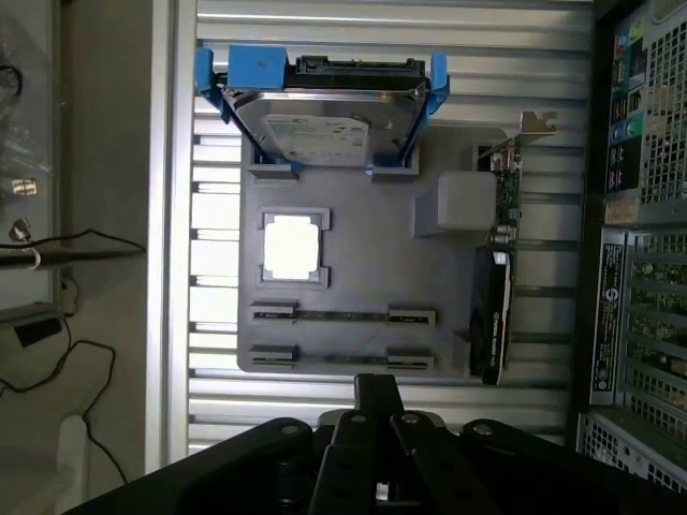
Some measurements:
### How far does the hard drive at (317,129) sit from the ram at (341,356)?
188 millimeters

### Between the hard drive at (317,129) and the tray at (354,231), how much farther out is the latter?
101 millimeters

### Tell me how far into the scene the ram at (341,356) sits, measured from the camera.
350 millimeters

